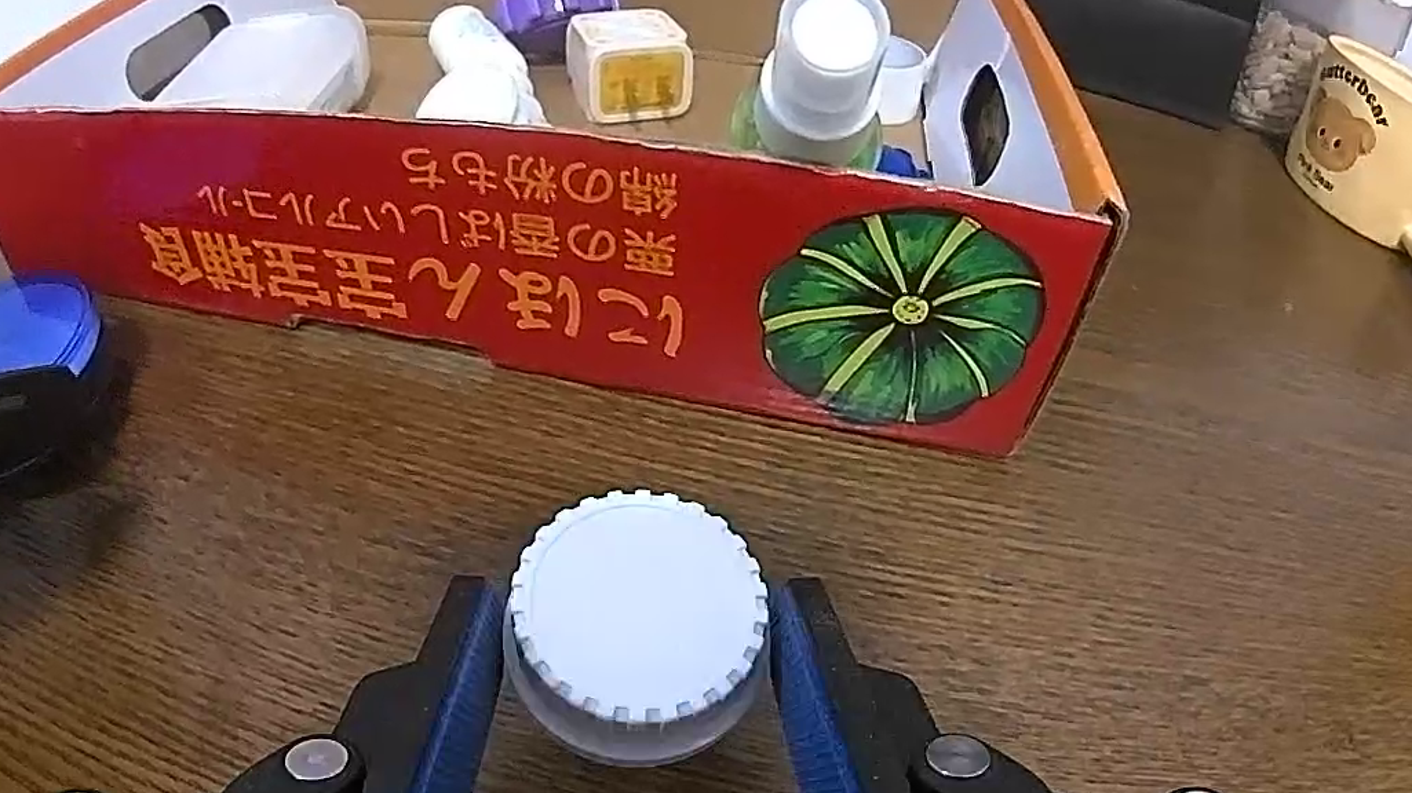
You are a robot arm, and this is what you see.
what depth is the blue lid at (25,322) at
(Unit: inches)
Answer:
7.3 inches or so.
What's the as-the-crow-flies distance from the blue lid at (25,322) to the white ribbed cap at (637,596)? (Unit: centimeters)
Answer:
~18.5 centimeters
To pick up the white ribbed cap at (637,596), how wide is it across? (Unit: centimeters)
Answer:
Roughly 3.5 centimeters.
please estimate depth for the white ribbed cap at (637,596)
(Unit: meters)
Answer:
Roughly 0.114 meters from the viewpoint.
